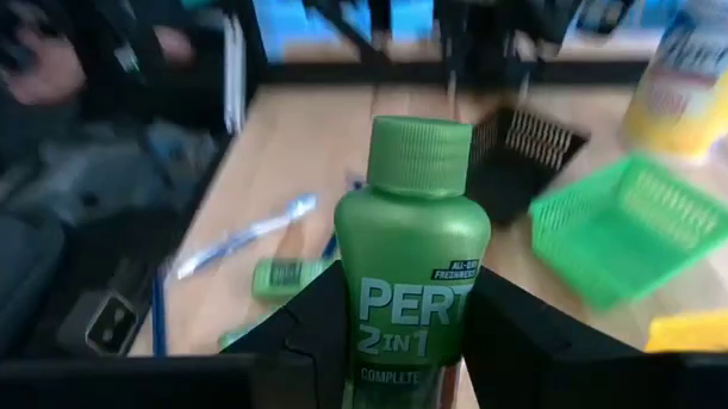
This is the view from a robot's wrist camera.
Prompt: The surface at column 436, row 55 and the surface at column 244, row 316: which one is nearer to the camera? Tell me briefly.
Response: The surface at column 244, row 316 is closer to the camera.

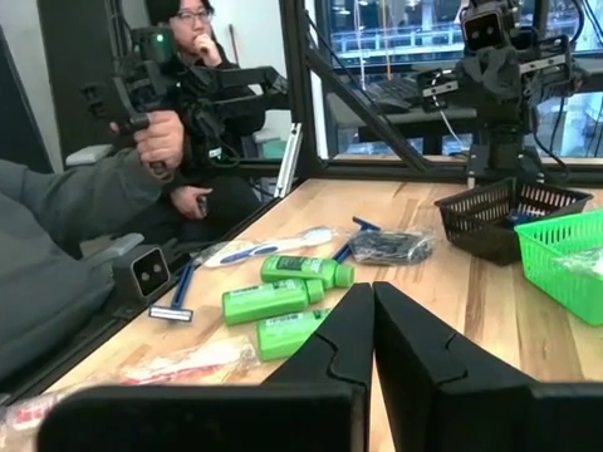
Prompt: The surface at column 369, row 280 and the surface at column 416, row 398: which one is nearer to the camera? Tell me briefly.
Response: The surface at column 416, row 398 is closer to the camera.

